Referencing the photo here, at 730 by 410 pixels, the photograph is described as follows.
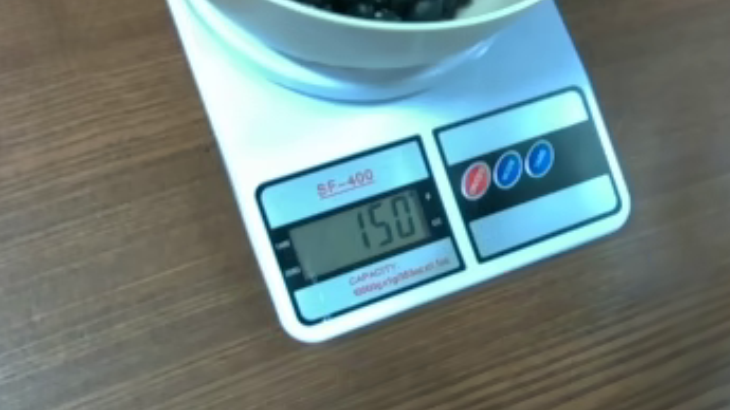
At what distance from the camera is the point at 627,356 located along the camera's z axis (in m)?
0.284

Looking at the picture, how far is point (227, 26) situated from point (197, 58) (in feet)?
0.075

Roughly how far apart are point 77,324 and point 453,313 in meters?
0.145

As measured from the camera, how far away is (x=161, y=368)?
0.255 metres

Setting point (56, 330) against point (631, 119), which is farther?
point (631, 119)

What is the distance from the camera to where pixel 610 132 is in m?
0.309

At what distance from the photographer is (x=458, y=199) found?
0.269 meters

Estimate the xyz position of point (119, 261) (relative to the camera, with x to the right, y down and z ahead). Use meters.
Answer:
(-0.094, 0.022, 0.263)

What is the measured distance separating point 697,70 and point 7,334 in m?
0.317

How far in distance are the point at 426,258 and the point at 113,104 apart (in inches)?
5.47

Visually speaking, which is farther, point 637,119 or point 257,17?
point 637,119

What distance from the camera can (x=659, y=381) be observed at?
0.283m

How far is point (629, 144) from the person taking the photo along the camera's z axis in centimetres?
30.8

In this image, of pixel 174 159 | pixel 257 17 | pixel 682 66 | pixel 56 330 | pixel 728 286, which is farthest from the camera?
pixel 682 66

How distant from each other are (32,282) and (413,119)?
157mm

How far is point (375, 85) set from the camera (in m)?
0.257

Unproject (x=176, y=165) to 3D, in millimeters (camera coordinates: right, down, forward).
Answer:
(-75, -15, 276)

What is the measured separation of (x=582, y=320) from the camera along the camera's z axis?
11.21 inches

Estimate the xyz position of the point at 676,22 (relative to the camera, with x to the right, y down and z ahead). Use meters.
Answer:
(0.148, -0.086, 0.329)

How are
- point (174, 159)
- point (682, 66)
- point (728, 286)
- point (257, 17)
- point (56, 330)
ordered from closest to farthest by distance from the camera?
1. point (257, 17)
2. point (56, 330)
3. point (174, 159)
4. point (728, 286)
5. point (682, 66)

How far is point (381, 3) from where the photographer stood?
0.245 m

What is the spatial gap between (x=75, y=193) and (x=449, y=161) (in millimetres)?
146

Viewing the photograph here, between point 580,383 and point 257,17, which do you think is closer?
point 257,17
